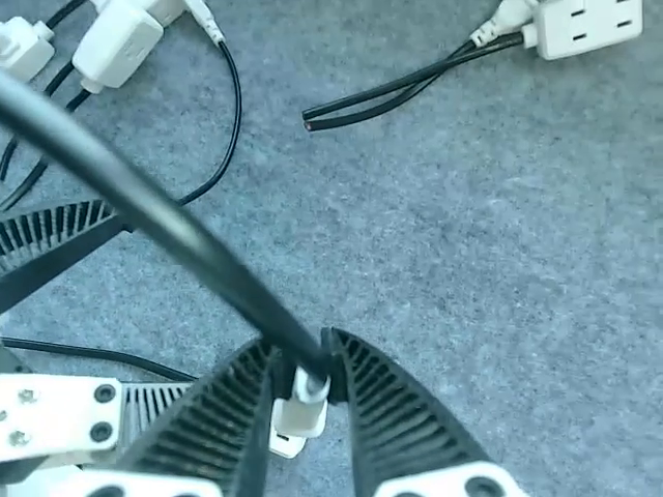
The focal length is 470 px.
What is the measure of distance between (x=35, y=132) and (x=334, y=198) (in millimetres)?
206

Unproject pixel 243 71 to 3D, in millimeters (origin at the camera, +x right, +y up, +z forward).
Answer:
(-61, 110, 290)

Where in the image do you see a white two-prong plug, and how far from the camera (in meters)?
(301,405), 0.122 meters

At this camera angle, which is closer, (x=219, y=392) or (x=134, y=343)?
(x=219, y=392)

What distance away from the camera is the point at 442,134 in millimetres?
265

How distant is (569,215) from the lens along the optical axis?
0.813 ft

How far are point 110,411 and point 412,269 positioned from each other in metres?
0.166

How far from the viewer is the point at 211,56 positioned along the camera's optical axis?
295 millimetres

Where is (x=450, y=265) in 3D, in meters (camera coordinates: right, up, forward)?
(0.058, -0.009, 0.252)

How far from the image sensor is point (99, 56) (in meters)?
0.260

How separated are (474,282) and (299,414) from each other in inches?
5.97

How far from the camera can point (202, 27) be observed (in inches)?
11.35

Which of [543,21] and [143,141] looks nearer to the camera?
[543,21]

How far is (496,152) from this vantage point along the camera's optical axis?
25.9cm

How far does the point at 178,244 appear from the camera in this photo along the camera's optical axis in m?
0.076

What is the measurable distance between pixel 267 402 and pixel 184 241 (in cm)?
4.3

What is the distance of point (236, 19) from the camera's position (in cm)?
29.7

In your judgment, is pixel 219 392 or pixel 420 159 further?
pixel 420 159
